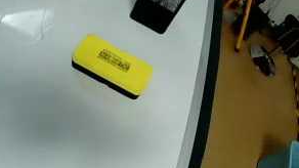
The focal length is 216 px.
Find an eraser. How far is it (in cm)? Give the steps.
Location: (111, 65)
Edges: (76, 47), (147, 85)
Span in the image = √((147 − 76)² + (85 − 47)²) = 81 px
Physical span ≈ 11.5 cm
Depth = focal length × physical span ÷ span in the image = 216 × 11.5 ÷ 81 = 30.7 cm
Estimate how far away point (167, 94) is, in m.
0.331
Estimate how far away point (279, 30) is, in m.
1.463
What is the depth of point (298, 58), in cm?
210.0
